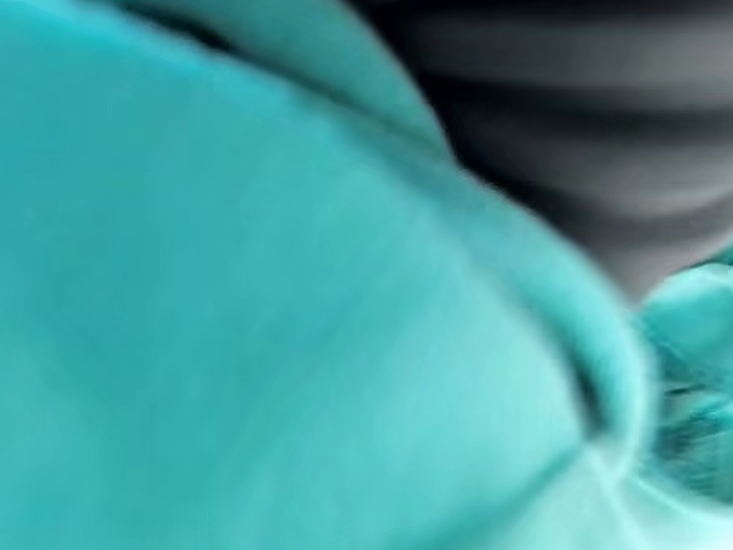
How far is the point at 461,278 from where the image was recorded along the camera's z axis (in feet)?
0.233

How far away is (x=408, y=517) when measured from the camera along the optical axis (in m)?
0.065

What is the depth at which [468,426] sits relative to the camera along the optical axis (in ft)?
0.228

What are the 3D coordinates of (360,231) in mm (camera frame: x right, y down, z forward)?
(-1, -6, 66)

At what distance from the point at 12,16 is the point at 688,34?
0.094 m

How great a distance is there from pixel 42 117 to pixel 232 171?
22 millimetres

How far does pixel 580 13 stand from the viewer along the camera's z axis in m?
0.081

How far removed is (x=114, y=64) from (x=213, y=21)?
1.5 centimetres

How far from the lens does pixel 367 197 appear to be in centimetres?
6.8

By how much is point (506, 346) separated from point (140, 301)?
0.050m

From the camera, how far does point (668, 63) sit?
0.083 meters

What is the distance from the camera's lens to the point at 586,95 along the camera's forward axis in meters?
0.088

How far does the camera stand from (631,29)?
0.266ft

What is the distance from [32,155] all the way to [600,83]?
8.3 centimetres

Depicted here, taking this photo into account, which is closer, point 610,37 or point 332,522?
point 332,522

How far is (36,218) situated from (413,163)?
4.9 centimetres

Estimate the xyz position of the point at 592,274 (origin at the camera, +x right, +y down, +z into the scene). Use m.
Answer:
(0.036, 0.000, 0.082)

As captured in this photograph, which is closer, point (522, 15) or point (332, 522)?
point (332, 522)

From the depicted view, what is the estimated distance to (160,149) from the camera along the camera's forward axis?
0.200 ft

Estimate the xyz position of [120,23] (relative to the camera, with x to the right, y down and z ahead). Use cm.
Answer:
(-3.2, -3.2, 6.6)
